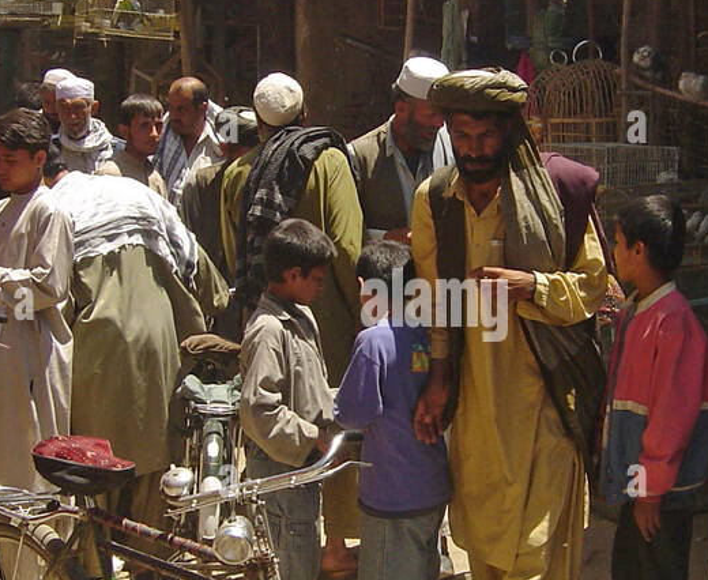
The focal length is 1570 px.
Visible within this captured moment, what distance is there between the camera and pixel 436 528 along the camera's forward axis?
539cm

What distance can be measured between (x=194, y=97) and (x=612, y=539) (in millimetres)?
3241

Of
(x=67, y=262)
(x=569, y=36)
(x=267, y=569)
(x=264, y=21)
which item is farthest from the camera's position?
(x=264, y=21)

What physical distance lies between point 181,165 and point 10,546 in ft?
13.4

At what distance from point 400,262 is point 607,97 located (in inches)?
225

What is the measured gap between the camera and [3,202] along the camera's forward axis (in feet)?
20.7

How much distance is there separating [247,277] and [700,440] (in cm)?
232

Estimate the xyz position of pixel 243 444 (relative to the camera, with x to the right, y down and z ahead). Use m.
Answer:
(-0.40, 0.56, 5.67)

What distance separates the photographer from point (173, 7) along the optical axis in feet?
54.8

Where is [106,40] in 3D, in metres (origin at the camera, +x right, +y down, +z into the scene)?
(-2.77, -2.80, 17.96)

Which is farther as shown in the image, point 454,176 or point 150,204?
point 150,204

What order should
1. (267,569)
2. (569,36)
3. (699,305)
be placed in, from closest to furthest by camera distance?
(267,569), (699,305), (569,36)

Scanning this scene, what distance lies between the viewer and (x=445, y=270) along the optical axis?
5.27m

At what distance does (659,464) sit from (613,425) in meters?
0.26

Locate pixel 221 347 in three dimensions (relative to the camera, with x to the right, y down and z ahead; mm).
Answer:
(-441, 195, 5245)

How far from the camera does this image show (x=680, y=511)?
5250 millimetres

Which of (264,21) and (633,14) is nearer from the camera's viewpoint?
(633,14)

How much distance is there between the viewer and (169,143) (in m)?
8.76

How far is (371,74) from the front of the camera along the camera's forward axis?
50.8ft

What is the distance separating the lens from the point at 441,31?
14208 mm

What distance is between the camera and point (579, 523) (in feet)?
17.5

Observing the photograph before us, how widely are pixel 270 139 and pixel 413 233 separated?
188 cm

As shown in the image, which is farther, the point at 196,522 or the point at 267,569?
the point at 196,522
